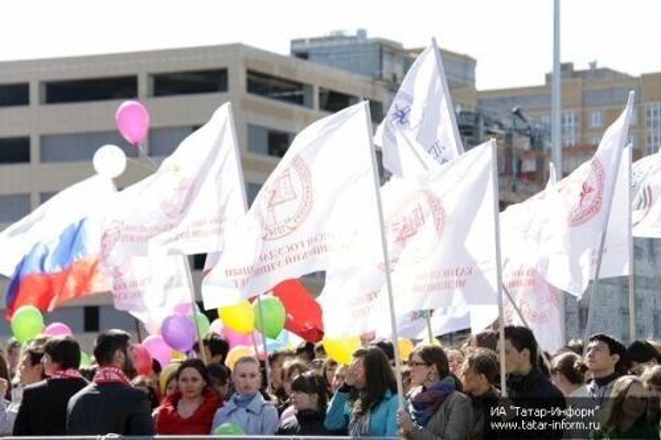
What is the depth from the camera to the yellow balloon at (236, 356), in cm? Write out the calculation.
Edges: (225, 364), (253, 347)
True span across the line of sight ≈ 28.5 cm
Span in the image = √((253 − 225)² + (364 − 347)²) = 33 px
Focal length ≈ 1950 px
Depth = focal length × true span / span in the image = 1950 × 28.5 / 33 = 1684.1 cm
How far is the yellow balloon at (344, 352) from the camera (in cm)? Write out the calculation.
Edges: (322, 342), (361, 342)
True span across the line of sight ≈ 33.7 cm
Span in the image = 361 − 322 = 39 px
Depth = focal length × true span / span in the image = 1950 × 33.7 / 39 = 1685.0 cm
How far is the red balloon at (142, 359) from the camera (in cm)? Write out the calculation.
Edges: (140, 343), (145, 376)
True span across the line of sight ≈ 27.6 cm
Span in the image = √((145 − 140)² + (376 − 343)²) = 33 px
Depth = focal length × true span / span in the image = 1950 × 27.6 / 33 = 1630.9 cm
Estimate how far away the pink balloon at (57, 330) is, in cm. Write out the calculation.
Edges: (42, 332), (72, 330)
True span across the line of sight ≈ 28.8 cm
Span in the image = √((72 − 42)² + (332 − 330)²) = 30 px
Depth = focal length × true span / span in the image = 1950 × 28.8 / 30 = 1872.0 cm
